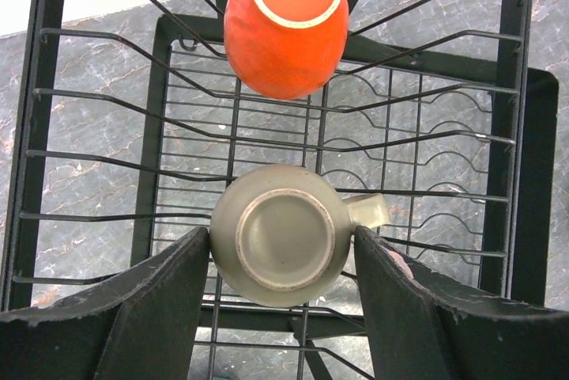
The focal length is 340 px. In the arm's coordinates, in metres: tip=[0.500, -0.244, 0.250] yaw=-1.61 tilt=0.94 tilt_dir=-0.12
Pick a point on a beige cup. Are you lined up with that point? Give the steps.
Beige cup: pixel (283, 223)
Going straight down, the gripper lands at: (280, 234)
Error right in the picture ≈ 0.000 m
Error up in the picture ≈ 0.006 m
Picture right, in the arm's axes = (cos(yaw), sin(yaw)) = (cos(-1.61), sin(-1.61)) = (-0.039, -0.999)
Picture up, in the arm's axes = (-sin(yaw), cos(yaw)) = (0.999, -0.039)
Move = error right * picture right + error up * picture up = 0.000 * (-0.039, -0.999) + 0.006 * (0.999, -0.039) = (0.006, 0.000) m
New position = tip + move = (0.500, -0.244) + (0.006, 0.000) = (0.506, -0.244) m
Distance to move = sqrt(0.006^2 + 0.000^2) = 0.006 m
Lined up (within 0.02 m)? 0.006 < 0.02, so yes
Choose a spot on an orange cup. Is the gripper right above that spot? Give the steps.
Orange cup: pixel (285, 35)
Going straight down, the gripper lands at: (280, 234)
Error right in the picture ≈ 0.002 m
Error up in the picture ≈ 0.082 m
Picture right, in the arm's axes = (cos(yaw), sin(yaw)) = (cos(-1.61), sin(-1.61)) = (-0.039, -0.999)
Picture up, in the arm's axes = (-sin(yaw), cos(yaw)) = (0.999, -0.039)
Move = error right * picture right + error up * picture up = 0.002 * (-0.039, -0.999) + 0.082 * (0.999, -0.039) = (0.082, -0.005) m
New position = tip + move = (0.500, -0.244) + (0.082, -0.005) = (0.582, -0.249) m
Distance to move = sqrt(0.082^2 + (-0.005)^2) = 0.082 m
Lined up (within 0.02 m)? 0.082 >= 0.02, so no
